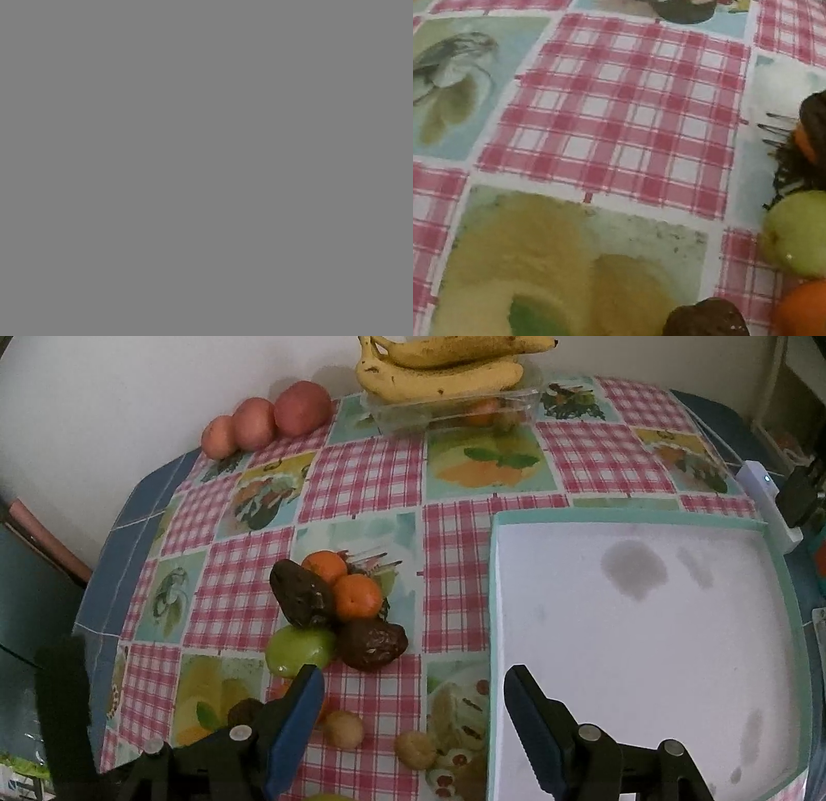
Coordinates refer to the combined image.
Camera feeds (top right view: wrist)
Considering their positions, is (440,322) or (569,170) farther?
(569,170)

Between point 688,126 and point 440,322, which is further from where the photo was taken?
point 688,126

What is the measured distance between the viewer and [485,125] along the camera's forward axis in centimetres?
18.0

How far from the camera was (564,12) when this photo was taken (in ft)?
0.74

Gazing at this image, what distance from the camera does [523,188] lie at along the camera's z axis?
16.1cm

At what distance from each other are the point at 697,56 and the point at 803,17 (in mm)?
106

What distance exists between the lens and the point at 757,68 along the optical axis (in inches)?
7.87

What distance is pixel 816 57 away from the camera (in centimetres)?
20.8

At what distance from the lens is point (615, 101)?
18.6 centimetres

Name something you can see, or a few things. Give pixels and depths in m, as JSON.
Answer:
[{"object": "table", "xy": [608, 103], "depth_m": 0.185}]

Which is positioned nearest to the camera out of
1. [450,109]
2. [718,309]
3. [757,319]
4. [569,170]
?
[718,309]

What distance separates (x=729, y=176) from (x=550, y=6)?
0.17 m

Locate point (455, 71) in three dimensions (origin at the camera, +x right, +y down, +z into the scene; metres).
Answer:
(-0.103, -0.065, 0.203)

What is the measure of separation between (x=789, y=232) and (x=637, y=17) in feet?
0.55

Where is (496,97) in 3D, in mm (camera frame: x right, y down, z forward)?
(-69, -42, 190)

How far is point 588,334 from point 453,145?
117 millimetres

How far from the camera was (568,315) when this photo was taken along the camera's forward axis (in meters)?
0.13

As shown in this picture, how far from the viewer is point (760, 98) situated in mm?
189
